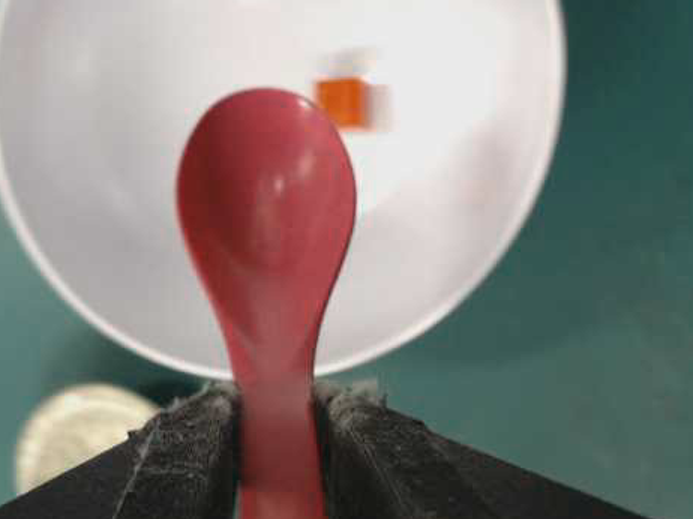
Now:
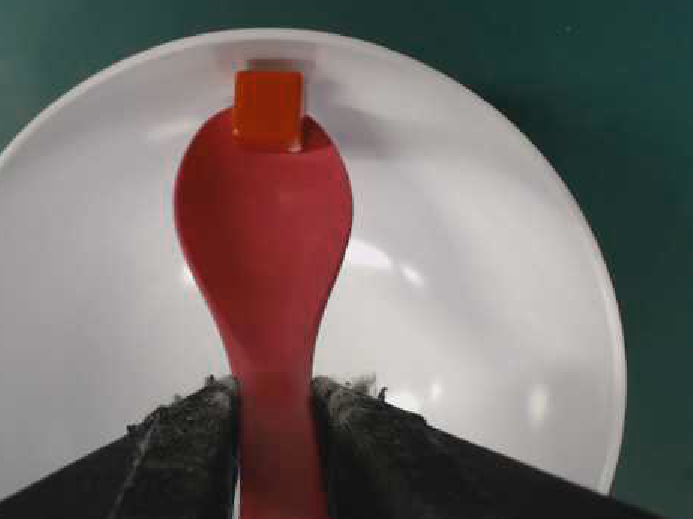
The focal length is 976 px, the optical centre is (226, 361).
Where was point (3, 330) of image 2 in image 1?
[39, 18]
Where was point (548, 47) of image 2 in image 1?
out of view
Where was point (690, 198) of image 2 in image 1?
out of view
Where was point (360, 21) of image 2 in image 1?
out of view
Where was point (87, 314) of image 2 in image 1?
[115, 13]
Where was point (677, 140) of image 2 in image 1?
out of view
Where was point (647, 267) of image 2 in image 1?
out of view
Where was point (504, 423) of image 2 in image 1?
[489, 69]
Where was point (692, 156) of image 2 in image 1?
out of view
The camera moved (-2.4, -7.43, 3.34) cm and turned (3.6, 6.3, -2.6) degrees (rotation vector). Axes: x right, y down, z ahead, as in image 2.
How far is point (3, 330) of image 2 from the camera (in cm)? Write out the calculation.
Same point in image 1: (39, 18)
Lens distortion: small
With the camera's turn undone = (39, 18) rotated by (-3.6, -6.3, 2.6) degrees = (-55, 67)
Disparity in y = 67 - 330 = -263 px
Pixels from centre = 67 - 361 = -294 px
Depth = (focal length · move down - pixels from centre · move ahead) / disparity = (976 · (-7.43) - (-294) · 3.34) / (-263) = (-7251.68 - (-981.96)) / (-263) = -6269.72 / (-263) = 23.8 cm
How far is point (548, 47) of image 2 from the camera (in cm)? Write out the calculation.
Same point in image 1: out of view, so can't triangulate
Estimated depth ≈ 25.8 cm
